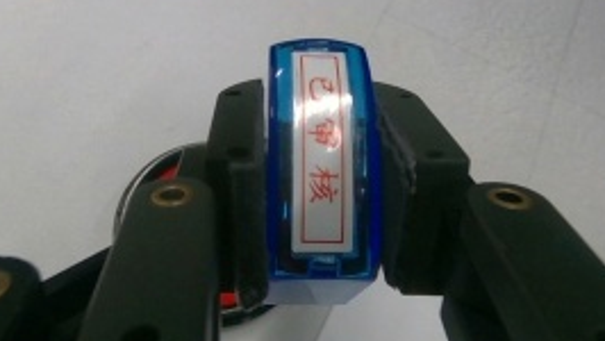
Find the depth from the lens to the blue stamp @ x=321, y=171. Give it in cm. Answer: The camera is 9.8 cm from the blue stamp @ x=321, y=171.
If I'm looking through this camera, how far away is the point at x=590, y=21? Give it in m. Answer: Estimated at 0.272 m.
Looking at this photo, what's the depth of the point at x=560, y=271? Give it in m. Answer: The point at x=560, y=271 sits about 0.064 m away.
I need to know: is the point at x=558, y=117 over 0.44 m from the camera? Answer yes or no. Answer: no
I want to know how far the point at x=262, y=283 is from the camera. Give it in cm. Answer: 9.5 cm, roughly.
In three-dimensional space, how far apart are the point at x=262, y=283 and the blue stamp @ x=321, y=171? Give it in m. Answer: About 0.025 m.
